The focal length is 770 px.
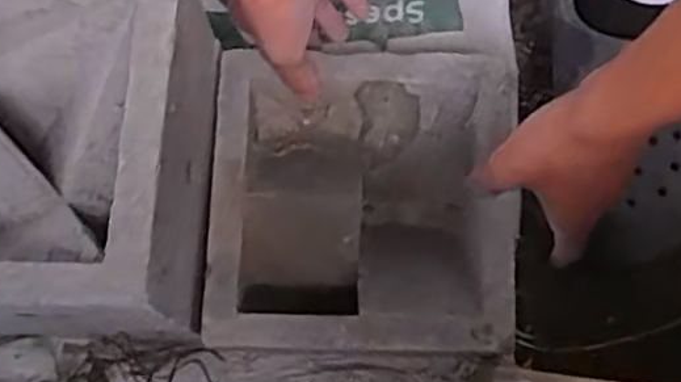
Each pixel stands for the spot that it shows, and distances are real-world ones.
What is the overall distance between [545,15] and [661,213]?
0.642ft

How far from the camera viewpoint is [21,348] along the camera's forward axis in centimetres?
56.1

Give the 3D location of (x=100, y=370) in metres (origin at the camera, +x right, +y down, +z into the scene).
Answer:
(-0.164, 0.123, 0.531)

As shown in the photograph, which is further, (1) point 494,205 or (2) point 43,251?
(1) point 494,205

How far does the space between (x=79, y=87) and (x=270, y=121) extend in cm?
14.6

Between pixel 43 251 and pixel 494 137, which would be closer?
pixel 43 251

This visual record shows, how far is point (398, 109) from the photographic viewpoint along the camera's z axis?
1.723 feet

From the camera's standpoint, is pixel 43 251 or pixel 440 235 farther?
pixel 440 235

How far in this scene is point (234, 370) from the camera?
0.560m

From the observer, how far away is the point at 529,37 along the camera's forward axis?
2.107 ft

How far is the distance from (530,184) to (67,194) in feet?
0.837

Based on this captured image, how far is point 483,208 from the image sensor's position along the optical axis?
0.500 m

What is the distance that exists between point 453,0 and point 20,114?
13.38 inches

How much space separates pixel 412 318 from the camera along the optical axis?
48.1 cm

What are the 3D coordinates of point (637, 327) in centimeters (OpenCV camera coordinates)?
(22.6, 10.4, 57.7)

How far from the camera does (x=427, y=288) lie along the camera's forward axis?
493mm

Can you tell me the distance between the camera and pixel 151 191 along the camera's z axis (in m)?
0.396

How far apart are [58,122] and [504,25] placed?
35.6 centimetres

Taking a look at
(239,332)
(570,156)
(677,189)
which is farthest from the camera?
(677,189)

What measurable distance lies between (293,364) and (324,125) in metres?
0.176

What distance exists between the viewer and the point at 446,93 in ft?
1.698

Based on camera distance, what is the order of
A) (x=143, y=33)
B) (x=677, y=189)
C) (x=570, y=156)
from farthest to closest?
(x=677, y=189)
(x=143, y=33)
(x=570, y=156)

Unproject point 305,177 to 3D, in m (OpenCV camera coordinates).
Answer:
(-0.023, -0.009, 0.511)
